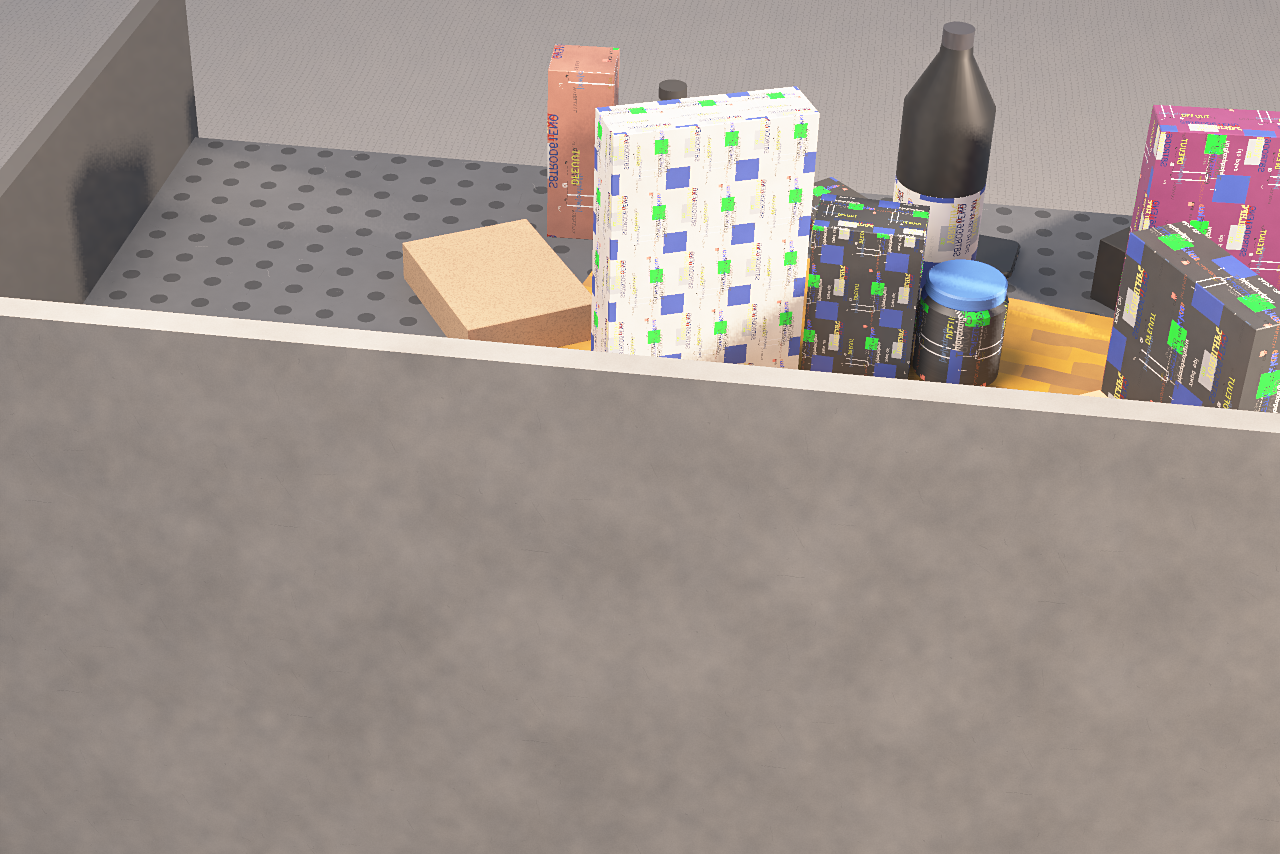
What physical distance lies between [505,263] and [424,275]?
0.082 metres

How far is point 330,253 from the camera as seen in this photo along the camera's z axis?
2.196 m

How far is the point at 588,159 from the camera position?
2.182m

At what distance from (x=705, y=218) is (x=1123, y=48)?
8.491ft

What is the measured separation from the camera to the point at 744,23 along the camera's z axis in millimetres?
4287

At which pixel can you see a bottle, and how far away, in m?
(947, 148), 1.977 m

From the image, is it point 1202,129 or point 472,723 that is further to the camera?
point 1202,129

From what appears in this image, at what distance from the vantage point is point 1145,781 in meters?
1.311

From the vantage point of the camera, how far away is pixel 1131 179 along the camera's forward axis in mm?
3761

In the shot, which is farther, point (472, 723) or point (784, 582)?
point (472, 723)

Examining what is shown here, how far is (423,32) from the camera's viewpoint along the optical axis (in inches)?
165.45

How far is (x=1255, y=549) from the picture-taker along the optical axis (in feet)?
3.947

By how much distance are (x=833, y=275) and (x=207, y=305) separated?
2.074 ft

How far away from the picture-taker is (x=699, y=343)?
1965 mm

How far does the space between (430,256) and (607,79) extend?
0.838 ft

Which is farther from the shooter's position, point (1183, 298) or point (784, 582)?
point (1183, 298)

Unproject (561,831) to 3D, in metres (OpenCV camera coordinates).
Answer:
(-0.052, 0.270, 1.399)

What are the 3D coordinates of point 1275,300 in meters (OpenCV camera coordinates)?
(0.526, -0.105, 1.732)
